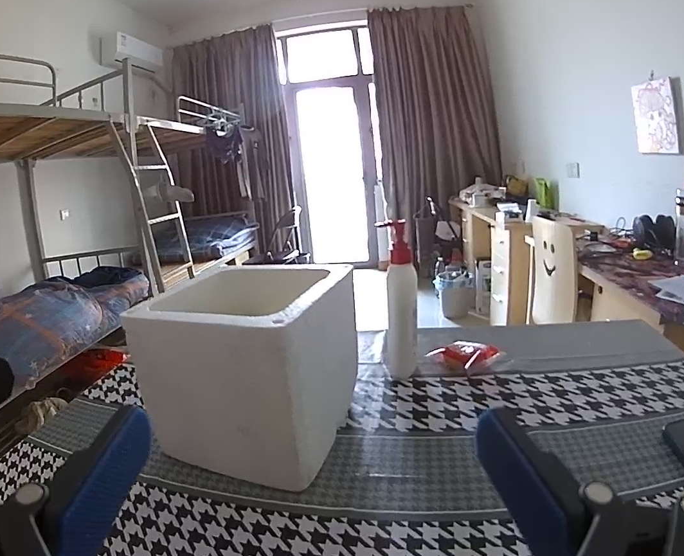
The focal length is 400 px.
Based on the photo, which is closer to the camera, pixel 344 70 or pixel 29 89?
pixel 29 89

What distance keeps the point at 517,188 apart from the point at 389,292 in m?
2.84

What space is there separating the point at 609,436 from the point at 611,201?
1.77 meters

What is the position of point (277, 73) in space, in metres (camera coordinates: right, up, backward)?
(-0.628, 2.111, -3.632)

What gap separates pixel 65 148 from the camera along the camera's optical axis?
6.737ft

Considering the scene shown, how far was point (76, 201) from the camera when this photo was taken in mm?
2529

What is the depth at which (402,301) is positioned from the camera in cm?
47.2

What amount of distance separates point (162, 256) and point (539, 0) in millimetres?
3409

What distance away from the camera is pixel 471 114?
3.54 meters

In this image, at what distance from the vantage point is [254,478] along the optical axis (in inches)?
12.42

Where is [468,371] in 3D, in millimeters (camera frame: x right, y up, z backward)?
(162, -117, -476)

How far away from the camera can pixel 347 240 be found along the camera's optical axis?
4.17 meters

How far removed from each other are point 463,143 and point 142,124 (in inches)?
114.83

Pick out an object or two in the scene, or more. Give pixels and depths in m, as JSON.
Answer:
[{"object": "white pump bottle", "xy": [400, 303], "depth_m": 0.473}]

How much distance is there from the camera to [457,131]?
11.803 feet

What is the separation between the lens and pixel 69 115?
1376mm

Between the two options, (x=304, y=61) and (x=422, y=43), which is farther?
(x=304, y=61)

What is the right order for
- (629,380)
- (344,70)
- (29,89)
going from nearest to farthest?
(629,380), (29,89), (344,70)
